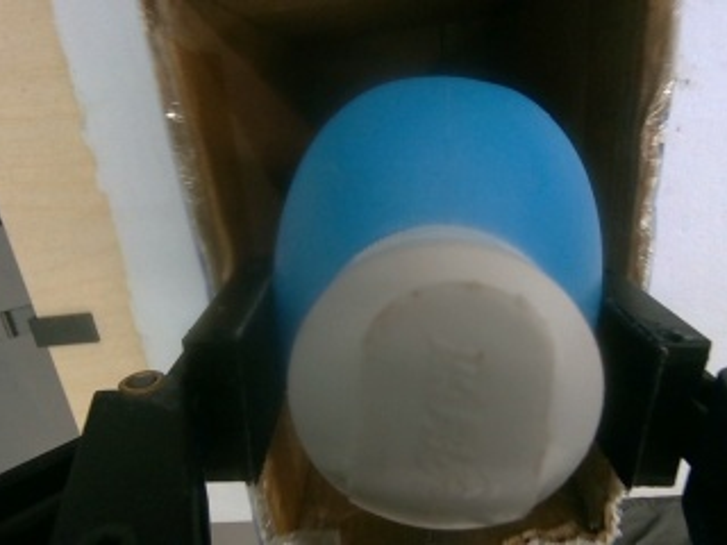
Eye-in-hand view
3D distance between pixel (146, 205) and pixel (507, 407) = 258 millimeters
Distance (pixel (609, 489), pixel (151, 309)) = 268 millimeters
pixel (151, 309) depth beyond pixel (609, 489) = 199 millimeters
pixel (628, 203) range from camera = 101 millimeters
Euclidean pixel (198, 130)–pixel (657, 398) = 97 millimeters
